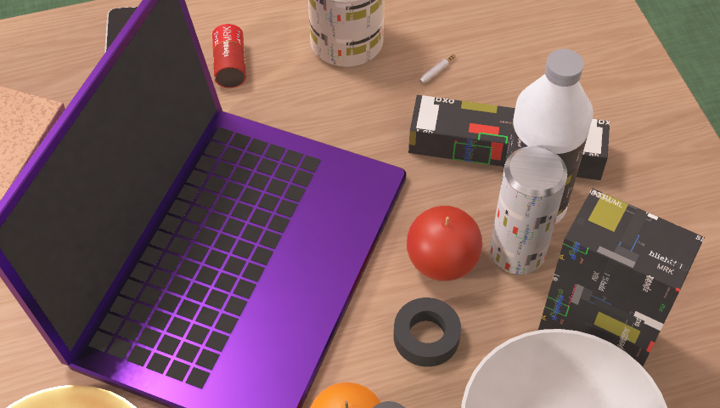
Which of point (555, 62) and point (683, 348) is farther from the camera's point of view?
point (683, 348)

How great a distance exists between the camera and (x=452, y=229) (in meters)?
0.965

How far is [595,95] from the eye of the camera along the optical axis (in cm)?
113.4

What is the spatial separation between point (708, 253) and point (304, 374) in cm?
39.8

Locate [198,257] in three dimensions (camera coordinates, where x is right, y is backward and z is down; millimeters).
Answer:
(-150, -1006, 50)

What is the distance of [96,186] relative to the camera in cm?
92.3

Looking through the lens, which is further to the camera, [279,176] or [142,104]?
[279,176]

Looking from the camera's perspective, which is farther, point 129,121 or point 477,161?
point 477,161

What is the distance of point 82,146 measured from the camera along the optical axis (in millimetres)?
891

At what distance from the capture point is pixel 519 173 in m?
0.911

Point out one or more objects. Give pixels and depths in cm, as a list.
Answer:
- plug (435, 70): 114.3 cm
- can (527, 209): 91.9 cm

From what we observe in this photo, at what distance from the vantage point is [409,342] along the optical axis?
0.951 m

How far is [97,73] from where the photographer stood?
0.890 metres

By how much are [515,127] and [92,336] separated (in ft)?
1.362

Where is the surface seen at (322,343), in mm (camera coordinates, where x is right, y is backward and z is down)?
(-33, -958, 123)

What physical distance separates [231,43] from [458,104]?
0.247 metres

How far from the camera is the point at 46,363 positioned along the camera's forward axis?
960 millimetres

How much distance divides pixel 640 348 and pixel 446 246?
0.186 m
